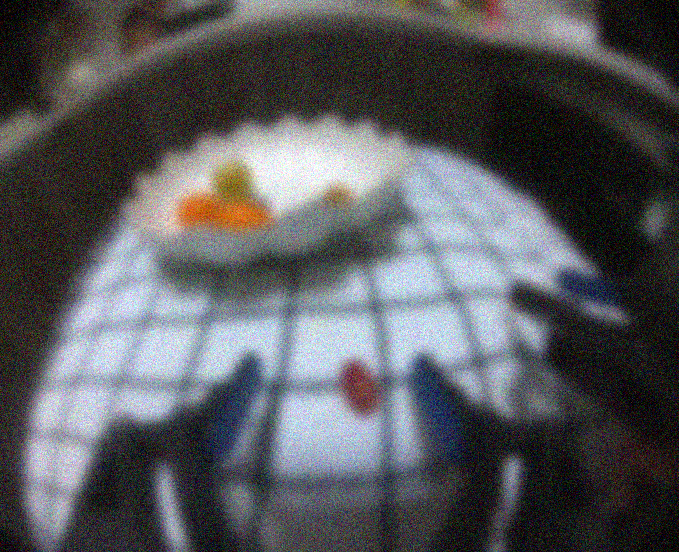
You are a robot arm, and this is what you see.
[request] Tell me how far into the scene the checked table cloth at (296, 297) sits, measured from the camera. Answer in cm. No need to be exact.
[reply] 18 cm.
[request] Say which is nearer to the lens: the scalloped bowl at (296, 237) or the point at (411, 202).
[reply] The scalloped bowl at (296, 237).
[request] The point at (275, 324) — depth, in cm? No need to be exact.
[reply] 17 cm.
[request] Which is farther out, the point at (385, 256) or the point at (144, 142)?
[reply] The point at (144, 142).
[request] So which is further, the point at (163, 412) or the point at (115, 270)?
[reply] The point at (115, 270).
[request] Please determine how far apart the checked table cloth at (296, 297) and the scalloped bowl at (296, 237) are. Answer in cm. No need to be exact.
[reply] 5 cm.
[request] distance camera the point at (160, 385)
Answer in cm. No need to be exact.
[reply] 13 cm.
